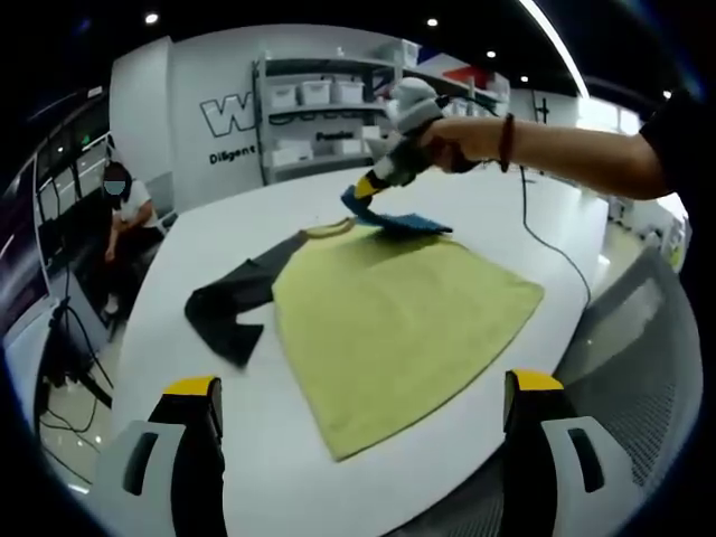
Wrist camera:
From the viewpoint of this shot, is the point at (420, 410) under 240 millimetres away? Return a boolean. True
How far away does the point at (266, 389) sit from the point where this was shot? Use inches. ~8.1 inches.
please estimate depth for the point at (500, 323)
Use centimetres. ~26.3 centimetres.
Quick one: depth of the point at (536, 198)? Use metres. ~0.771 metres.
